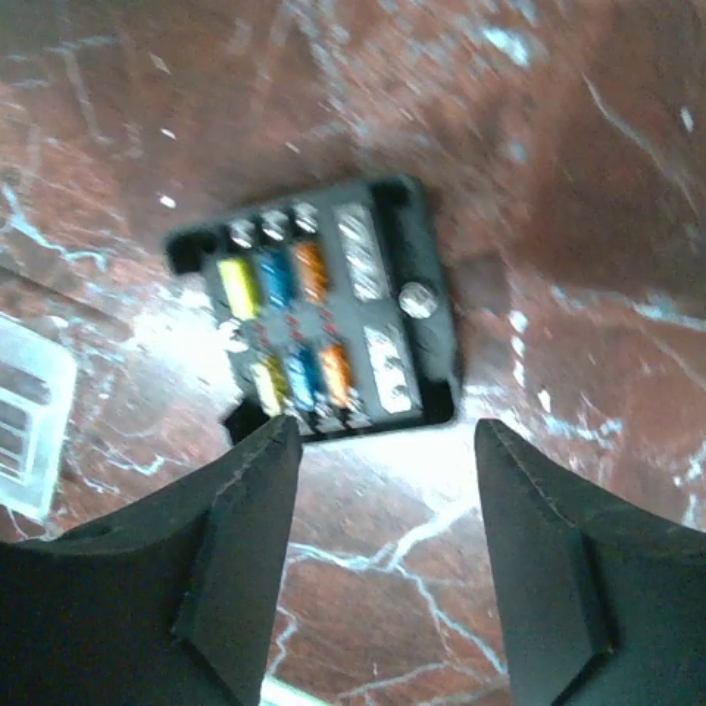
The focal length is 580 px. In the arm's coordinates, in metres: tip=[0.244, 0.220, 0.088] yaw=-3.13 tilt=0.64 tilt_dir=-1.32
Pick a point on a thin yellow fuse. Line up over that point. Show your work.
Thin yellow fuse: at (237, 280)
Going straight down, the gripper lands at: (400, 374)
Offset right in the picture: about -0.054 m
Offset up in the picture: about 0.033 m
Picture right, in the arm's axes = (cos(yaw), sin(yaw)) = (cos(-3.13), sin(-3.13)) = (-1.000, -0.012)
Picture up, in the arm's axes = (-sin(yaw), cos(yaw)) = (0.012, -1.000)
Move = offset right * picture right + offset up * picture up = -0.054 * (-1.000, -0.012) + 0.033 * (0.012, -1.000) = (0.054, -0.032) m
Target = tip + move = (0.244, 0.220) + (0.054, -0.032) = (0.298, 0.188) m
Length of the move = sqrt(0.054^2 + (-0.032)^2) = 0.063 m
Already lined up (within 0.02 m)? 0.063 >= 0.02, so no
